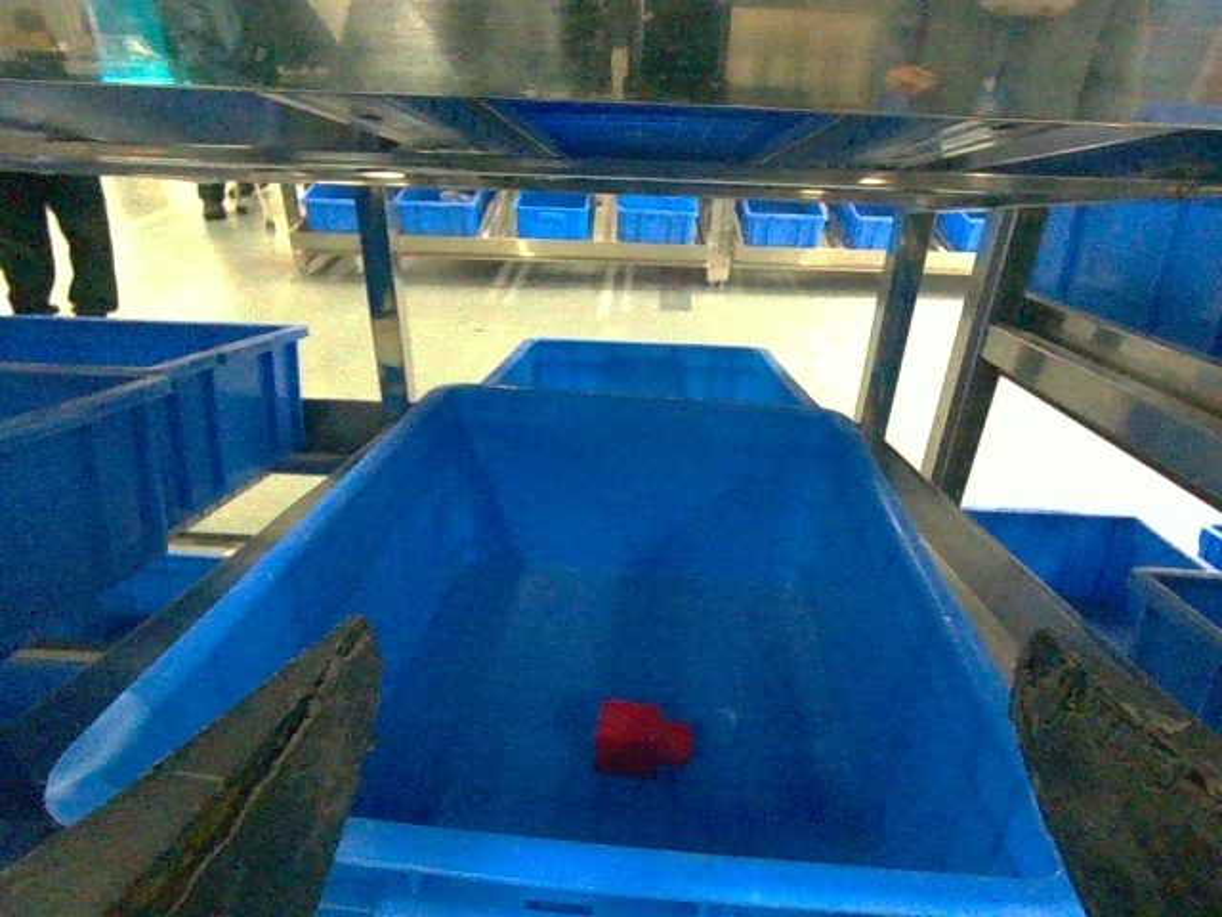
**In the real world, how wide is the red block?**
approximately 44 mm

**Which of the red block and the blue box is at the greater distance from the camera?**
the blue box

